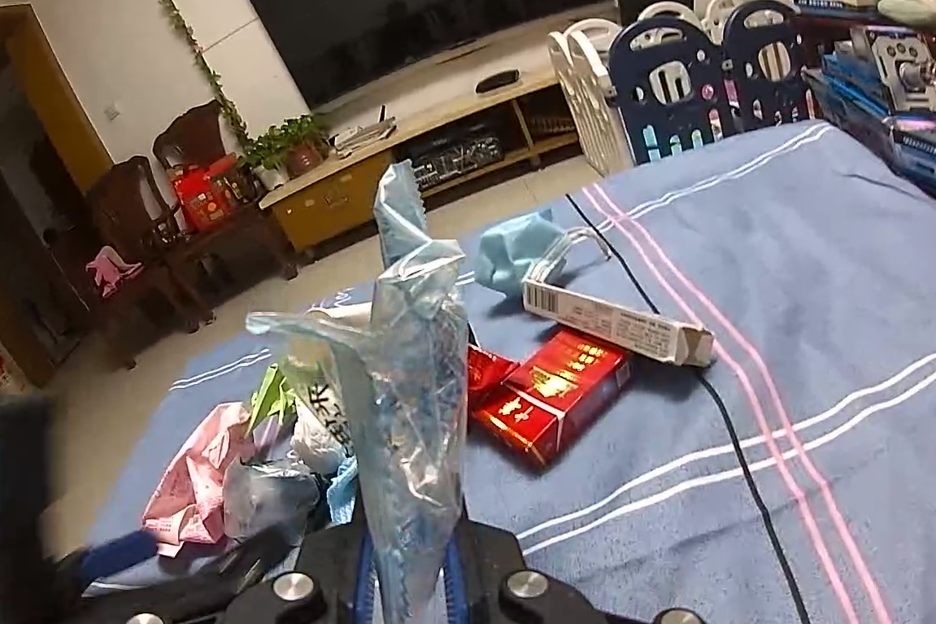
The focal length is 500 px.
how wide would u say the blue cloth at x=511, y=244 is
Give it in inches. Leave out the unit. 1.8
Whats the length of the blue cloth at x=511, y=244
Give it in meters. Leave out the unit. 0.075
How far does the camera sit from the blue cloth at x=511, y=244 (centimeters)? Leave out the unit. 37.8
